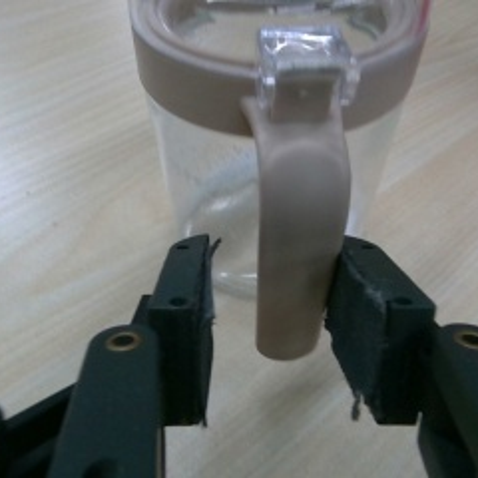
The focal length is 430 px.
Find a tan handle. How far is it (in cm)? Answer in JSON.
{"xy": [303, 152], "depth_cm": 7.8}
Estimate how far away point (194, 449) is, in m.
0.13
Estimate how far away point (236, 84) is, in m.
0.09
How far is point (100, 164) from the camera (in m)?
0.21
